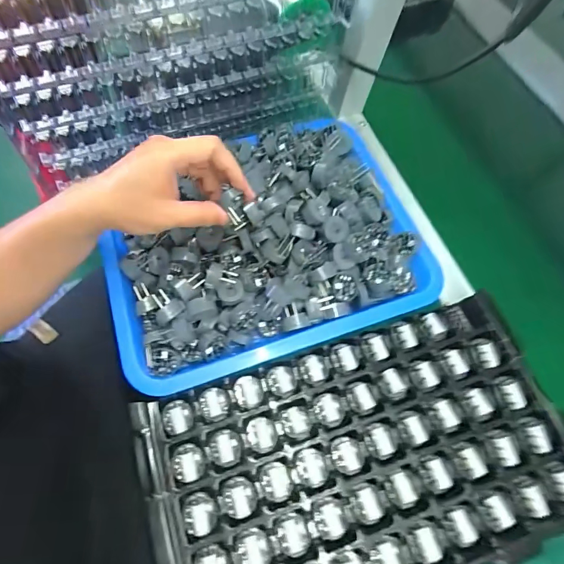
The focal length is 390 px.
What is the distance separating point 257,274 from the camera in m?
0.400

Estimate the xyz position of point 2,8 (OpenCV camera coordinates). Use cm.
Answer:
(-22.2, -21.6, 26.9)

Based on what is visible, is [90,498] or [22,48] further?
[90,498]

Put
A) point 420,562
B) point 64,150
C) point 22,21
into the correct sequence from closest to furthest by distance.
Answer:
point 22,21 → point 420,562 → point 64,150

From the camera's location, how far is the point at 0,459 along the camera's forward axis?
1.207ft

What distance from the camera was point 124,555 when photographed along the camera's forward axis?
39.5 centimetres

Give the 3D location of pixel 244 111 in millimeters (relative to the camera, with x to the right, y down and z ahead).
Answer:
(-46, -205, 446)

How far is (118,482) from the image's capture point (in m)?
0.415

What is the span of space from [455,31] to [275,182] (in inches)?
23.01

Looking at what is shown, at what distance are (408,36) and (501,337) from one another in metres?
0.582

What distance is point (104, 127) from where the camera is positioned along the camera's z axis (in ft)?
1.293

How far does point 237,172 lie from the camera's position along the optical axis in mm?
327

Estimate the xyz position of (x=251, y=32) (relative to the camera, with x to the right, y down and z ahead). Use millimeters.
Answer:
(-32, -253, 368)

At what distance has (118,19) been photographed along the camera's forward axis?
31.1cm

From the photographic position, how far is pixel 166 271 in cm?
38.6

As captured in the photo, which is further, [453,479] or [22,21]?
[453,479]

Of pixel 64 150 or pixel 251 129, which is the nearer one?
pixel 64 150

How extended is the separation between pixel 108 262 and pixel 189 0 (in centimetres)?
25.5

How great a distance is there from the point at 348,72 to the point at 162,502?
1.604ft

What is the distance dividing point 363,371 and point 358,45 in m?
0.376

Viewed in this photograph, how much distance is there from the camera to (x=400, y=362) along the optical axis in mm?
389

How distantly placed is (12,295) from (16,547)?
227mm

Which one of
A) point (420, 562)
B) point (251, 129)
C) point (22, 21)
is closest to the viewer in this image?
point (22, 21)
